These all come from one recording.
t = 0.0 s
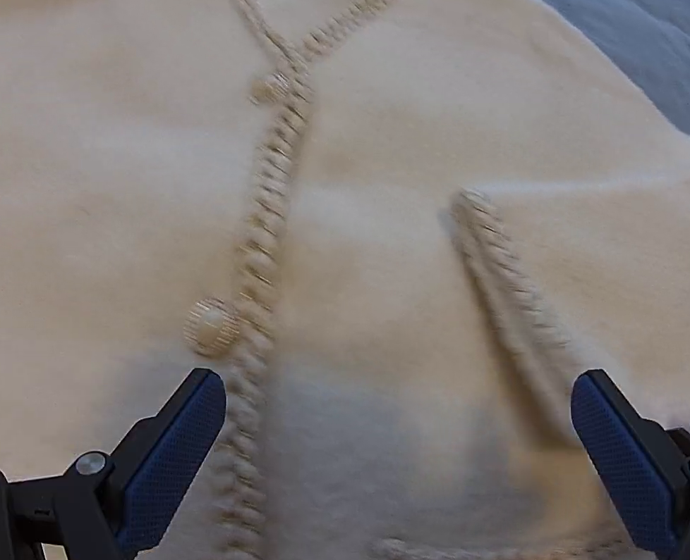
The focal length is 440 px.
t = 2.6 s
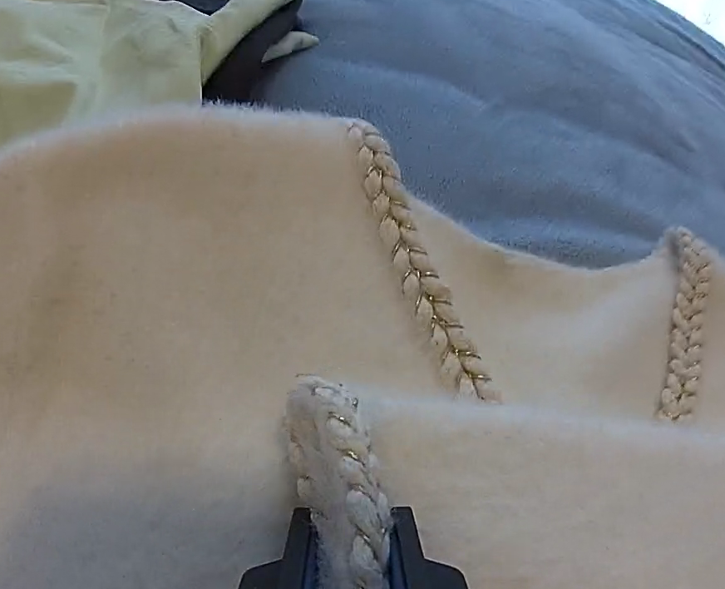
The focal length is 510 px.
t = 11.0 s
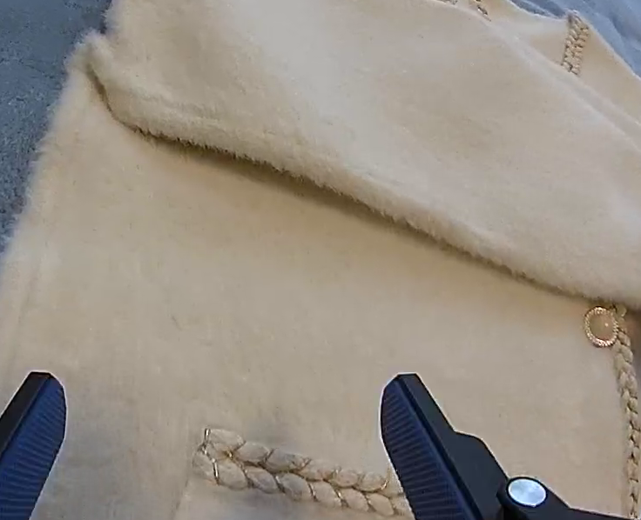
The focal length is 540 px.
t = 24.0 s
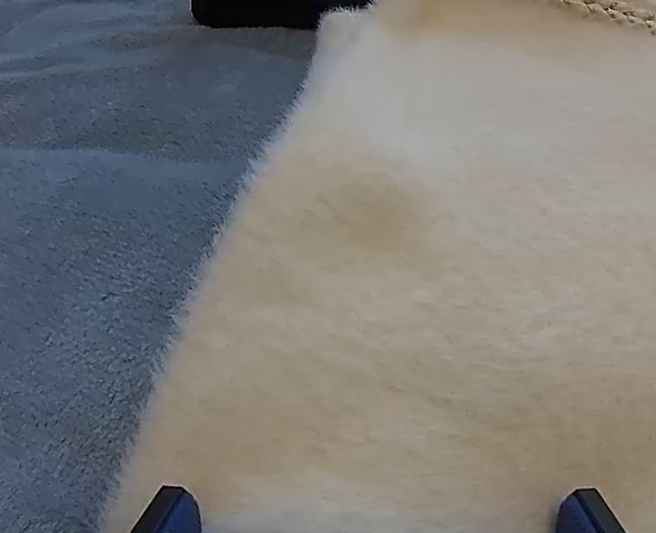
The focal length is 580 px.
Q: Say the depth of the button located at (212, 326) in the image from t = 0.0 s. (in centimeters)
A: 16.0
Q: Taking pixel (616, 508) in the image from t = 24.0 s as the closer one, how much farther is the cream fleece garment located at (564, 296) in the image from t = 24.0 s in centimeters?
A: 3.3
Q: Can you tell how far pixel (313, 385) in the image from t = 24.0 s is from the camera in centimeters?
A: 11.9
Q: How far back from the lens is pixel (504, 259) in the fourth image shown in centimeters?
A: 14.0
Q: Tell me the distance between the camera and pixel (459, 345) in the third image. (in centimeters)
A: 21.1
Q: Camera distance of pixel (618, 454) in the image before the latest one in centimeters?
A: 22.7
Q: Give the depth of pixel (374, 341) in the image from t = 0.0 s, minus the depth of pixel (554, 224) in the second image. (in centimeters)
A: -5.0
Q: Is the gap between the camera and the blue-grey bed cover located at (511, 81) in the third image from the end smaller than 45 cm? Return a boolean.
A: True
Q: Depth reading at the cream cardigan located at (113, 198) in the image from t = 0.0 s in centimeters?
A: 17.5
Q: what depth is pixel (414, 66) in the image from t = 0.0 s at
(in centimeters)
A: 23.5
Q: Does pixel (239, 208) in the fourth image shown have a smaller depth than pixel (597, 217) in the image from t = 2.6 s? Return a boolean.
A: True
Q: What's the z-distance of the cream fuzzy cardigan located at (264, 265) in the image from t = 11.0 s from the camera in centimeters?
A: 18.9
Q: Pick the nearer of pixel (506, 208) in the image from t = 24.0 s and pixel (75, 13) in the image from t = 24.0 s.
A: pixel (506, 208) in the image from t = 24.0 s
